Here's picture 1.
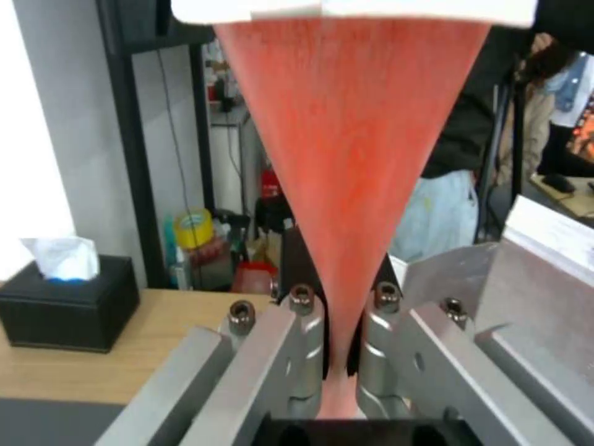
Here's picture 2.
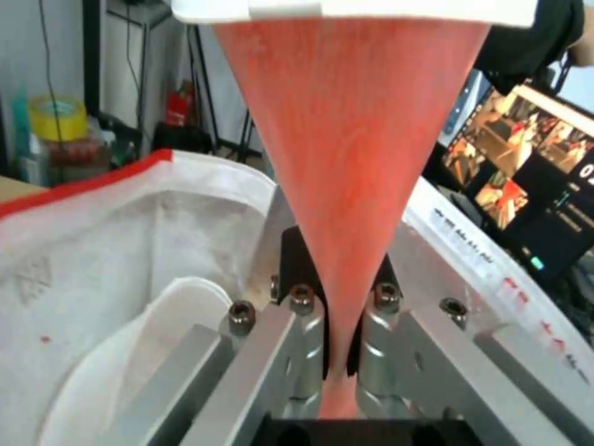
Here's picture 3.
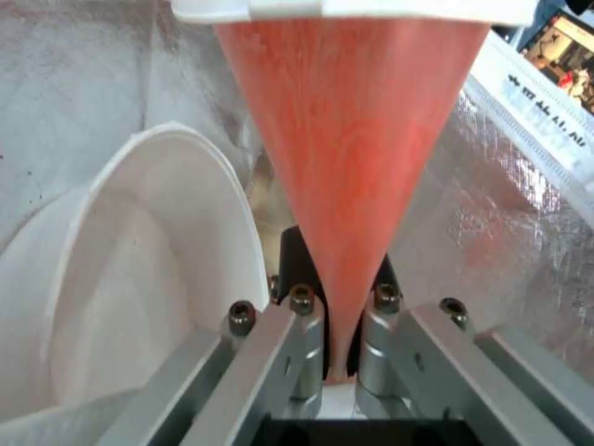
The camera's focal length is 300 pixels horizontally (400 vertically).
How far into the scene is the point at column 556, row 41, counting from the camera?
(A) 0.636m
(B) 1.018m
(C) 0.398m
(B) 1.018m
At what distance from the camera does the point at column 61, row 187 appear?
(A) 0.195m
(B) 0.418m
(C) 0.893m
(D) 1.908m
(A) 0.195m
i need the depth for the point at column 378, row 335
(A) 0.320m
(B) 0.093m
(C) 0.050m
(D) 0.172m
(B) 0.093m
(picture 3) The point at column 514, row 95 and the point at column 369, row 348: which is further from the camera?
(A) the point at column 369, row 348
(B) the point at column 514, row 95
(B) the point at column 514, row 95
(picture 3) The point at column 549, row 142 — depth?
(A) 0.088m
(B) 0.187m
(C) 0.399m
(B) 0.187m
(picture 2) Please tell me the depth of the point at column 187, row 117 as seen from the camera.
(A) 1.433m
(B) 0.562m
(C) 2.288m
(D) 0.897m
(C) 2.288m
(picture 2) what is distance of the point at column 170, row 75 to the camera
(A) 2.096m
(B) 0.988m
(A) 2.096m
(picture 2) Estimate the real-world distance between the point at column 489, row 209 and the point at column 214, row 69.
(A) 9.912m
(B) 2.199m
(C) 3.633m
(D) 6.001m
(B) 2.199m
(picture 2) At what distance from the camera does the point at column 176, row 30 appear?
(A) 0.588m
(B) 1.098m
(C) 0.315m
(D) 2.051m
(D) 2.051m
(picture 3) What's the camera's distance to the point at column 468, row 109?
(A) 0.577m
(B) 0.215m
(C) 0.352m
(B) 0.215m
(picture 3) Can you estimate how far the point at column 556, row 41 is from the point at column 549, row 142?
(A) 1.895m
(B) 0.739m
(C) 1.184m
(C) 1.184m
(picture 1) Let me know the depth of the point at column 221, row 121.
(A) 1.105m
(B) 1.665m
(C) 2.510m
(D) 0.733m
(B) 1.665m
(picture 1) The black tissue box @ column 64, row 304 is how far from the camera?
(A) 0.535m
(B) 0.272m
(A) 0.535m
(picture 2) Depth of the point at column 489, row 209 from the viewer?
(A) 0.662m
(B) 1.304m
(B) 1.304m
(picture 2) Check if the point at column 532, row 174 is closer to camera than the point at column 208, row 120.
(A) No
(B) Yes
(B) Yes
